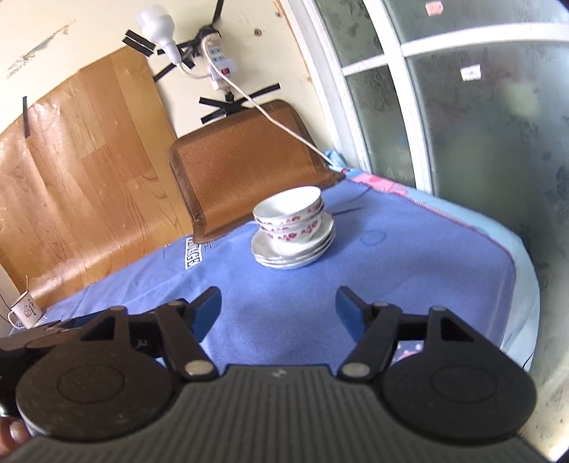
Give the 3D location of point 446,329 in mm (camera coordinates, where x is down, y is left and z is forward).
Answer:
(35, -58, 73)

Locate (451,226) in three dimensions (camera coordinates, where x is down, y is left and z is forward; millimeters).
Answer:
(-3, -230, 296)

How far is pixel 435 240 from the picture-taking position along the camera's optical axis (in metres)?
0.29

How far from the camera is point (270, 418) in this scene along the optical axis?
4.1 centimetres

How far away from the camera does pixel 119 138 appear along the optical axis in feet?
1.86

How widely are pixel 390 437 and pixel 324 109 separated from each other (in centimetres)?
78.3

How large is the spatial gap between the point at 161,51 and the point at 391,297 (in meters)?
0.73

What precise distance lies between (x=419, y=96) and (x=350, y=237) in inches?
11.99

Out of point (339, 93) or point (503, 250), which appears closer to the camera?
point (503, 250)

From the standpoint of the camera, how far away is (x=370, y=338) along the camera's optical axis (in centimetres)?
6.9

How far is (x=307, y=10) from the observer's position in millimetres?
551

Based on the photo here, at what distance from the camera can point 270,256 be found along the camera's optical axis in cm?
33.8

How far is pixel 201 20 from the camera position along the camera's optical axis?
0.53 m

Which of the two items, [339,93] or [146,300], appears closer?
[146,300]

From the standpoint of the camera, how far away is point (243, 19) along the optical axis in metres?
0.56

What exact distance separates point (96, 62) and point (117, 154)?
272 millimetres

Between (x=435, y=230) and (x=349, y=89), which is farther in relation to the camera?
(x=349, y=89)
